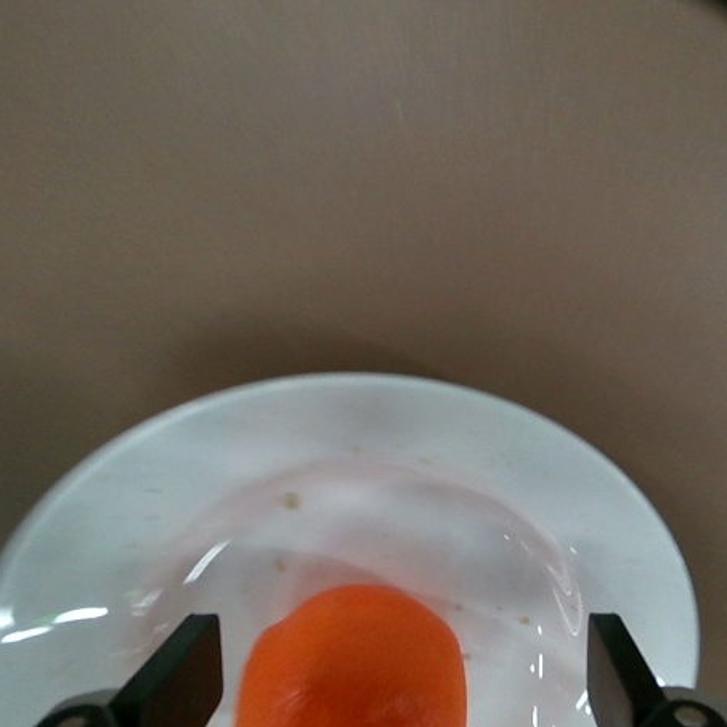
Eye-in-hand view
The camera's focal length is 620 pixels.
- Guess how far the orange is from the lens.
- 17.6cm.
- Guess how far the plate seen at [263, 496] is from the lens.
- 20.3cm.
- Which way is the orange, left or right of the gripper jaws?
- Left.
- What lateral offset separates the plate from the gripper's fingertips?
- Left by 4.9cm.
- In image space from the wrist cam, does the gripper go up or down toward the orange?
- Down.
- vertical offset of the plate from the tool axis in the gripper frame?
- Up by 2.5cm.
